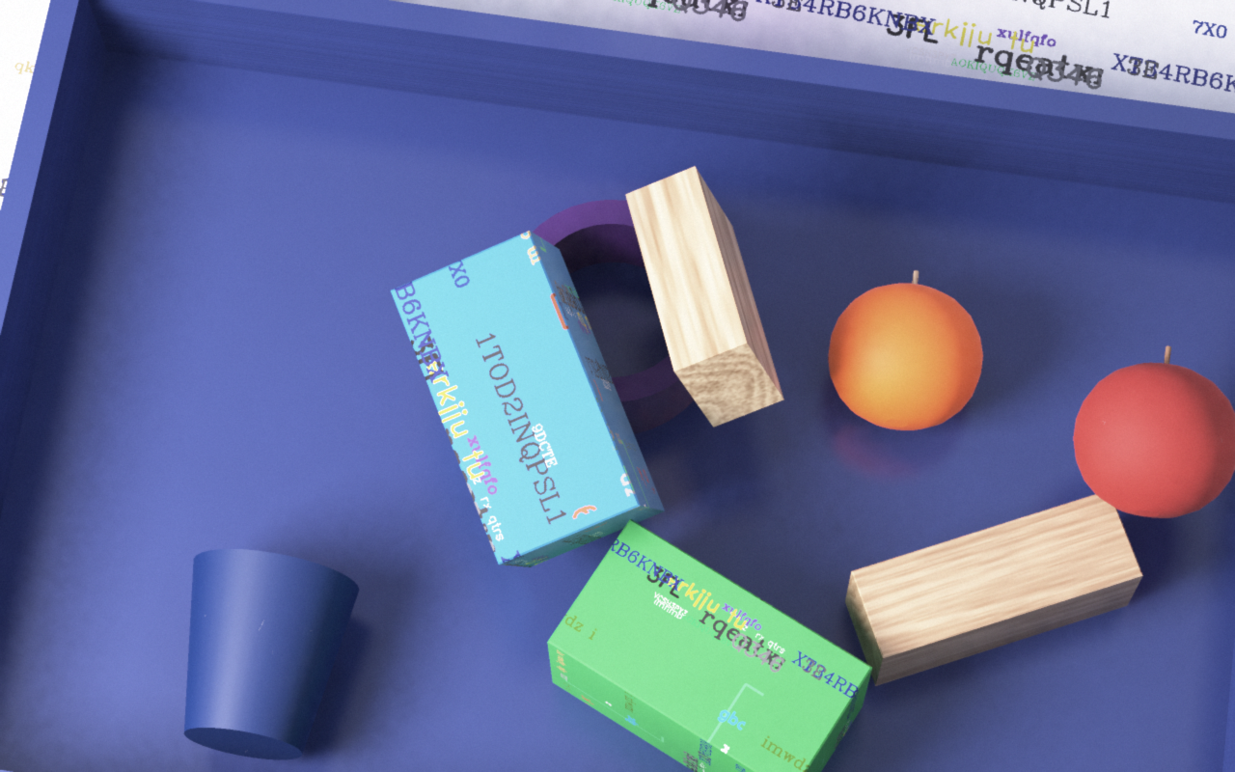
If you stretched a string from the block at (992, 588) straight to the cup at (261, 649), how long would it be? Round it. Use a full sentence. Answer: Between the block at (992, 588) and the cup at (261, 649), the distance is 0.3 meters.
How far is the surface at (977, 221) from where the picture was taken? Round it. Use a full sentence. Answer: The distance from the camera to the surface at (977, 221) is 1.5 meters.
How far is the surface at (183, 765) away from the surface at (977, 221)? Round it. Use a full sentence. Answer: Going straight from the surface at (183, 765) to the surface at (977, 221) covers 0.5 meters.
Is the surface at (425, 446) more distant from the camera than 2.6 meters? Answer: No
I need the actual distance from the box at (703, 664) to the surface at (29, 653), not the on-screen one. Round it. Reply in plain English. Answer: Straight-line distance, the box at (703, 664) to the surface at (29, 653): 0.3 meters.
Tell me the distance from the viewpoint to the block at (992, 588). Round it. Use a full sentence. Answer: From the lens, the block at (992, 588) is about 1.4 meters away.
